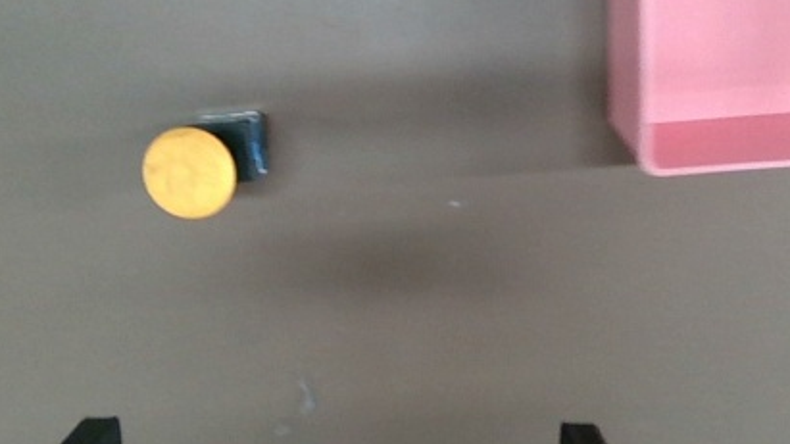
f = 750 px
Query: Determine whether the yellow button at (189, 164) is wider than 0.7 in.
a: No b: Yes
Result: b
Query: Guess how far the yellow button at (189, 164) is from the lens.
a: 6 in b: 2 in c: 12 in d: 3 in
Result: c
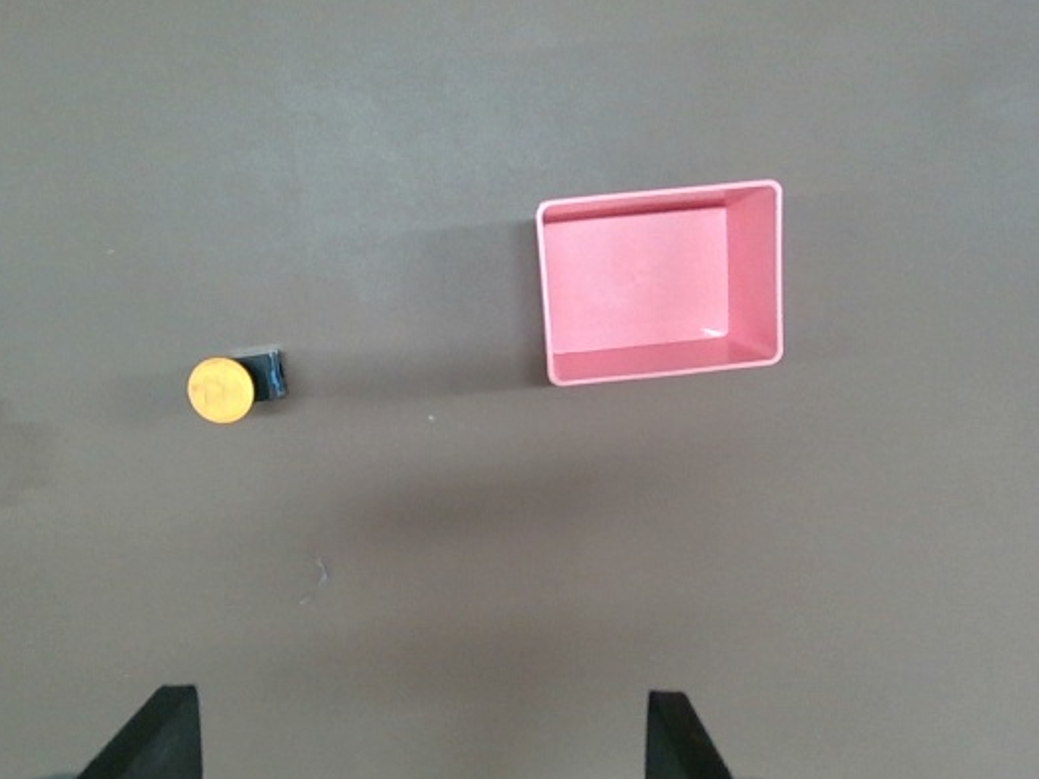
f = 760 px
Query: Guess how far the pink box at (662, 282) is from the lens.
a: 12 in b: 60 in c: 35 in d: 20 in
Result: d
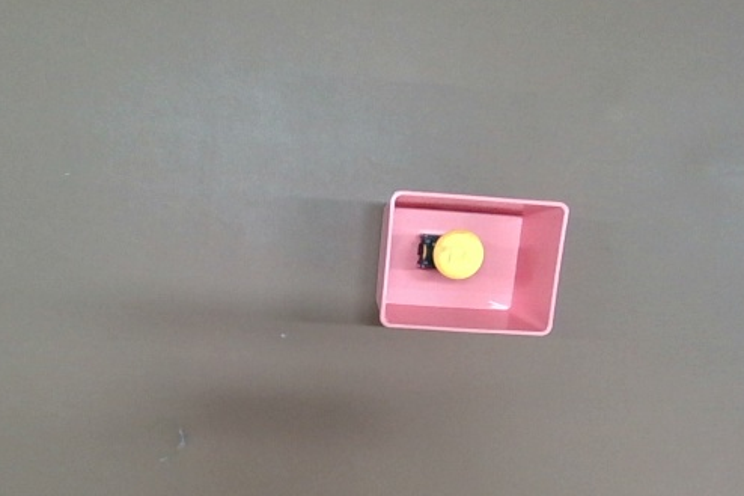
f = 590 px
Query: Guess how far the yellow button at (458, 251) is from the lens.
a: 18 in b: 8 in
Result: a
